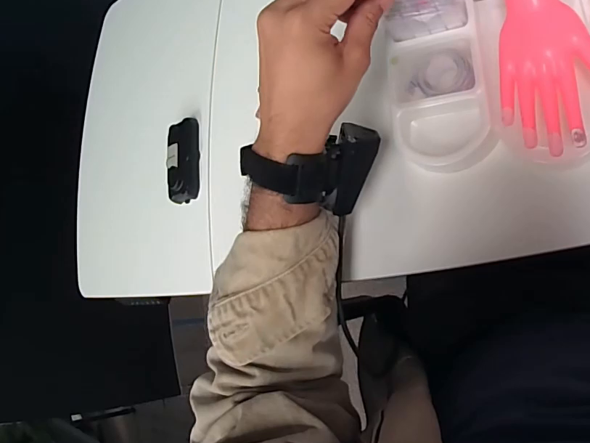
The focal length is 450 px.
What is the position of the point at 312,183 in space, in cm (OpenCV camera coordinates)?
(1.3, -2.7, 32.3)

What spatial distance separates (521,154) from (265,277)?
238 millimetres

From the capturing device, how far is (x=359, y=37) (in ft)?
0.966

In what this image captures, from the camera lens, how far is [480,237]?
36.6cm

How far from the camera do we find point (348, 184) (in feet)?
1.161

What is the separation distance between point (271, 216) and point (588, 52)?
0.267 metres

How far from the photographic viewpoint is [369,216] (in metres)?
0.425

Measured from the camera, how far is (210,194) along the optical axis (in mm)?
572

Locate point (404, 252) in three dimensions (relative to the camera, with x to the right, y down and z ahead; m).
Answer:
(0.100, 0.029, 0.405)

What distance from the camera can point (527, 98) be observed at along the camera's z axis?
0.953ft

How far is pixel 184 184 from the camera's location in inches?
22.84

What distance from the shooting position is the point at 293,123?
0.299m

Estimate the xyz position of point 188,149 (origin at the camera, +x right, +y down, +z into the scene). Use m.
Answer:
(-0.147, -0.091, 0.586)

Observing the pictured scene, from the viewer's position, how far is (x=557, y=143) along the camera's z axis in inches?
10.89
